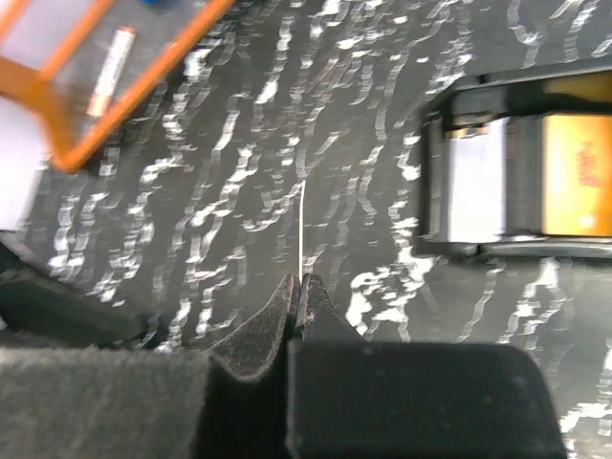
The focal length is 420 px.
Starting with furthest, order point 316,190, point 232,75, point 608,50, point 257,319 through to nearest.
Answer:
point 232,75 → point 316,190 → point 608,50 → point 257,319

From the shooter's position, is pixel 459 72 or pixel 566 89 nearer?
pixel 566 89

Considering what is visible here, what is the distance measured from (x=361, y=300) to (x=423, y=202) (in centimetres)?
11.1

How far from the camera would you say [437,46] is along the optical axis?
0.37m

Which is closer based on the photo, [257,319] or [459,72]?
[257,319]

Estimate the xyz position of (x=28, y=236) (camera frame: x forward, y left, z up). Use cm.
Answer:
(67.8, 44.5, -1.2)

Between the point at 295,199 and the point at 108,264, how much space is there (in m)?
0.30

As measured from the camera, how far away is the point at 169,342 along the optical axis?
0.50 metres

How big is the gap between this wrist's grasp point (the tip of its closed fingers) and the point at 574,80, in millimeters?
227

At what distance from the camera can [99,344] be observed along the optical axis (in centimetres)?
27.3

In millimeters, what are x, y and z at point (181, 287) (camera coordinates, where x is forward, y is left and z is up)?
(497, 147, -69)

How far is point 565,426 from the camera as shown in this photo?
29.2 centimetres

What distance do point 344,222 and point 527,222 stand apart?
0.16 meters

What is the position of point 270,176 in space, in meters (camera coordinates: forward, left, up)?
(0.446, 0.038, 0.057)

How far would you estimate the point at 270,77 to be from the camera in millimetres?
458

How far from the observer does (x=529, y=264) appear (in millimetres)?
314

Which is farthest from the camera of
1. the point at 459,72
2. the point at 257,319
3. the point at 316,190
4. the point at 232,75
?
the point at 232,75

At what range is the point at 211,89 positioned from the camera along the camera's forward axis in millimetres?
501

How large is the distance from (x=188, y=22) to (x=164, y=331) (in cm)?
37.7

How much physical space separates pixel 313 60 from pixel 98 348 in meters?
0.33

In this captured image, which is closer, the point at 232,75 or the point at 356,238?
the point at 356,238

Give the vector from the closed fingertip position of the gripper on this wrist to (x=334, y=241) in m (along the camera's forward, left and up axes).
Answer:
(0.251, -0.029, 0.008)

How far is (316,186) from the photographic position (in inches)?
16.38

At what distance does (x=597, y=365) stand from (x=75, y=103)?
684 millimetres

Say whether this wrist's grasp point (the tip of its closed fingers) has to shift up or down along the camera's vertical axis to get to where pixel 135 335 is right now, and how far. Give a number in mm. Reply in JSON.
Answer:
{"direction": "down", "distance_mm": 50}

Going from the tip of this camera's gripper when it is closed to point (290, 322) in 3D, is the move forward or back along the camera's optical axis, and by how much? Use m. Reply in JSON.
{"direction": "back", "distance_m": 0.054}

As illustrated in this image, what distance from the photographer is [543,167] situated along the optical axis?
0.29 meters
